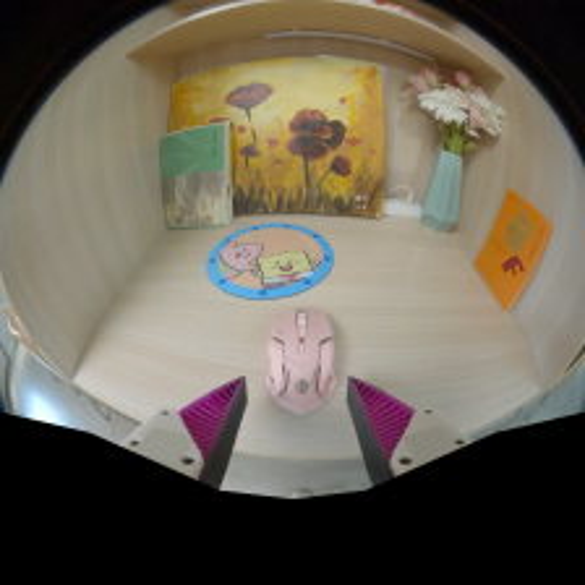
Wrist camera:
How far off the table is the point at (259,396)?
~0 mm
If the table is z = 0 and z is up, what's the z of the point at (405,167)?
~119 mm
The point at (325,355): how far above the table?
~32 mm
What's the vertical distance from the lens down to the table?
~220 mm
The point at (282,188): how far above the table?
~66 mm
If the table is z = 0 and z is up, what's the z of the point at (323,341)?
~36 mm
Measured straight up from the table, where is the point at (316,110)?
~243 mm
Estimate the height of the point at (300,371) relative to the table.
~37 mm
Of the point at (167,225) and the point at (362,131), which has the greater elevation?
the point at (362,131)
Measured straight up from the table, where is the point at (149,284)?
~0 mm
